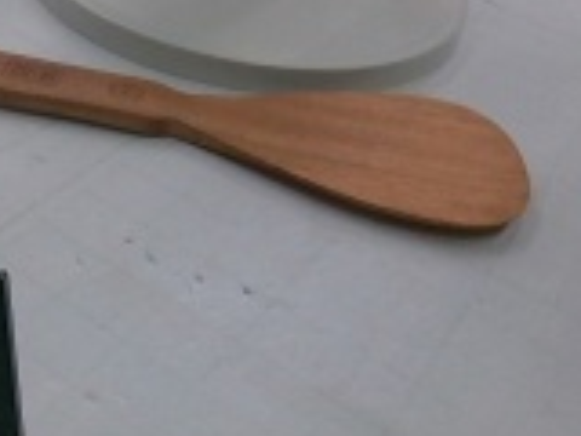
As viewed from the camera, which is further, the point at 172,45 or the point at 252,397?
the point at 172,45

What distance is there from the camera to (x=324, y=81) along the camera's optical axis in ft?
1.036

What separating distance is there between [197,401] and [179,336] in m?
0.022

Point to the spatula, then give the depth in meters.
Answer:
(245,136), 0.277 meters

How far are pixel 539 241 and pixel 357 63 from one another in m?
0.101

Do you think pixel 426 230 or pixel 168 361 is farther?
pixel 426 230

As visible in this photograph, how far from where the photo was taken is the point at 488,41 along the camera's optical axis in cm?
38.5

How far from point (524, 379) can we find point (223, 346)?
8.7cm

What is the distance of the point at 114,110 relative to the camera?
272 millimetres

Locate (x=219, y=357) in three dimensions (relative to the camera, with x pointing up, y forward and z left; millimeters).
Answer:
(-38, 211, 19)

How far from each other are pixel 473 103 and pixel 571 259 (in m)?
0.093

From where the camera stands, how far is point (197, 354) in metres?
0.210

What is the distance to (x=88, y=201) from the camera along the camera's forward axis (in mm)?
247

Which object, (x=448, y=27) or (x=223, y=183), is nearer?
(x=223, y=183)

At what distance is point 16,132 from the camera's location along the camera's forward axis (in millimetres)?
265

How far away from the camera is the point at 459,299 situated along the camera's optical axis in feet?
0.811

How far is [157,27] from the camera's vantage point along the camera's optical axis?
1.029ft

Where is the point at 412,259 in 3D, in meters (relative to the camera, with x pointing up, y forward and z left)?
(-0.014, 0.257, -0.039)
